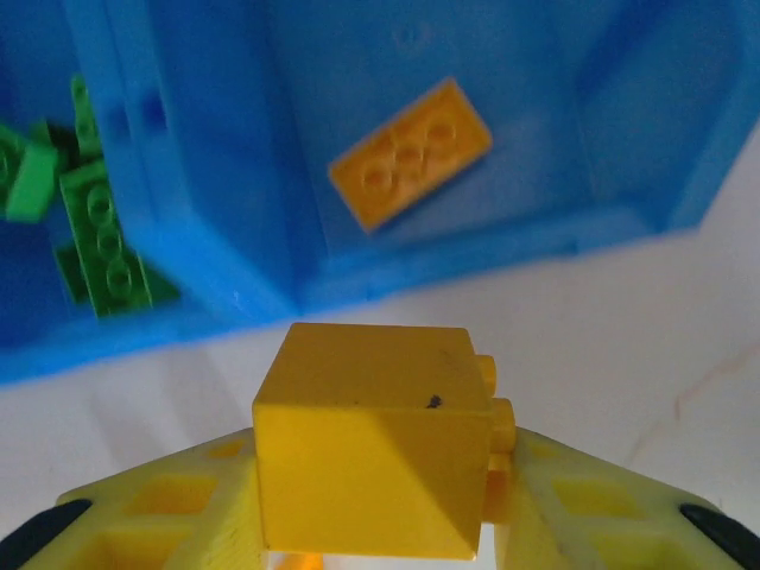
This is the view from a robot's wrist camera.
Someone ordered these by distance from the lens, farthest first: the yellow brick seen at (374,457), then the orange-yellow brick seen at (410,154). Is that wrong or correct?
Answer:
Wrong
Suppose the orange-yellow brick seen at (410,154) and the yellow brick seen at (374,457) were shifted, keeping their distances from the camera, so it looked straight through both. Which would be in front, the orange-yellow brick seen at (410,154) or the yellow brick seen at (374,457)?
Answer:
The yellow brick
